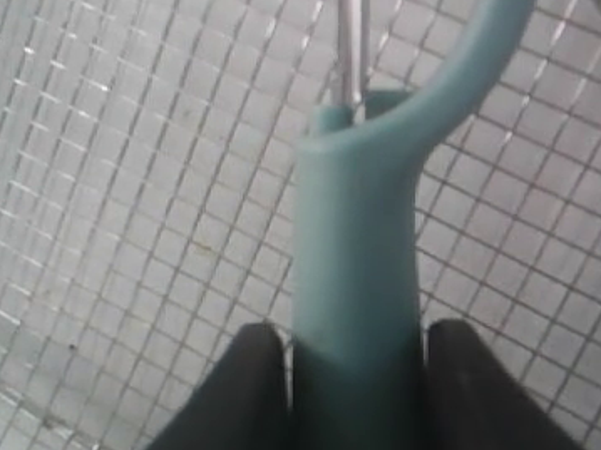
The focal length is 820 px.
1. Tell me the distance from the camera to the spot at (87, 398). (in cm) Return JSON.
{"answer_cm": 33.9}
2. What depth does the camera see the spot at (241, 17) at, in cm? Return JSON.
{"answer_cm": 29.2}
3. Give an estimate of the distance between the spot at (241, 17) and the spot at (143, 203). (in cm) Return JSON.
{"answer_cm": 7.9}
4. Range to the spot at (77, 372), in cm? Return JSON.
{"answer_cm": 33.8}
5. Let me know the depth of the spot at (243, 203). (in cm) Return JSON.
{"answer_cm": 30.5}
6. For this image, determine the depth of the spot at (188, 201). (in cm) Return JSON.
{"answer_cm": 31.0}
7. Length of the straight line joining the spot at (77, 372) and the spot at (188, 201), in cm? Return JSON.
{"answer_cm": 8.7}
